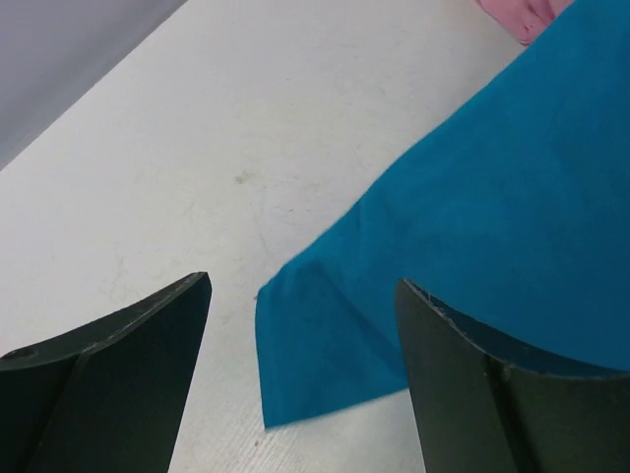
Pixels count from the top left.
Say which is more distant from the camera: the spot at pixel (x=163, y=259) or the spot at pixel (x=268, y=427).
The more distant is the spot at pixel (x=163, y=259).
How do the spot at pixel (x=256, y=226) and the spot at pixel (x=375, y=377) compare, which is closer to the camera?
The spot at pixel (x=375, y=377) is closer.
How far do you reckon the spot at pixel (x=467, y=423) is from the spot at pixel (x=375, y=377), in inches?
It's about 9.6 in.
